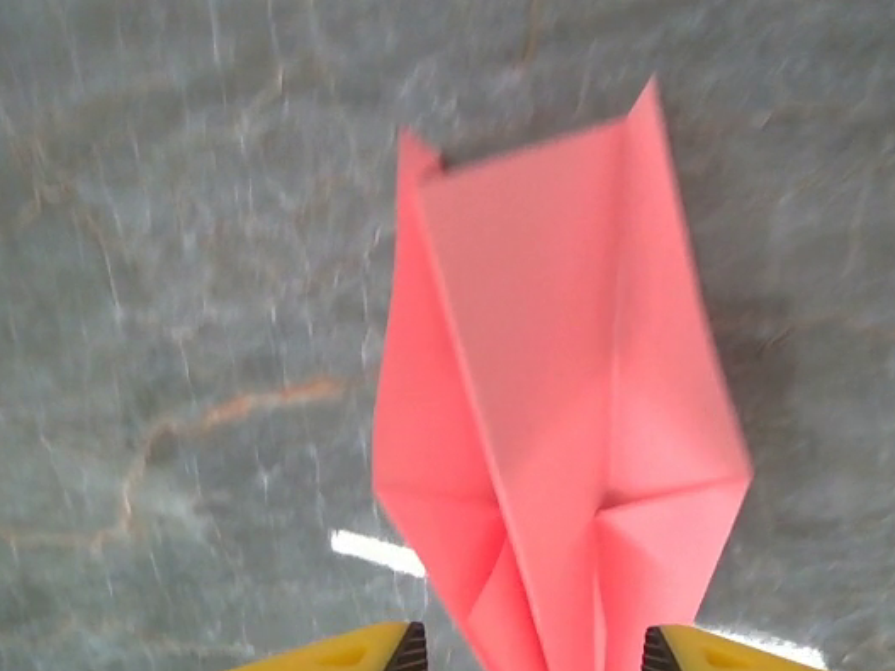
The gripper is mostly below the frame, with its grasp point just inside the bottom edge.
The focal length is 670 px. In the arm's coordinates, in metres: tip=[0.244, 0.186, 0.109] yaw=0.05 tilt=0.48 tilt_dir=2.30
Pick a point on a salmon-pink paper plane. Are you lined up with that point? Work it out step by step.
Salmon-pink paper plane: at (562, 462)
Spot straight below the gripper: (634, 511)
Error right in the picture ≈ -0.017 m
Error up in the picture ≈ 0.014 m
Picture right, in the arm's axes = (cos(yaw), sin(yaw)) = (cos(0.05), sin(0.05)) = (0.999, 0.050)
Picture up, in the arm's axes = (-sin(yaw), cos(yaw)) = (-0.050, 0.999)
Move = error right × picture right + error up × picture up = -0.017 × (0.999, 0.050) + 0.014 × (-0.050, 0.999) = (-0.018, 0.013) m
New position = tip + move = (0.244, 0.186) + (-0.018, 0.013) = (0.226, 0.199) m
Length of the move = √((-0.018)² + 0.013²) = 0.022 m
Lined up (within 0.02 m)? 0.022 ≥ 0.02, so no
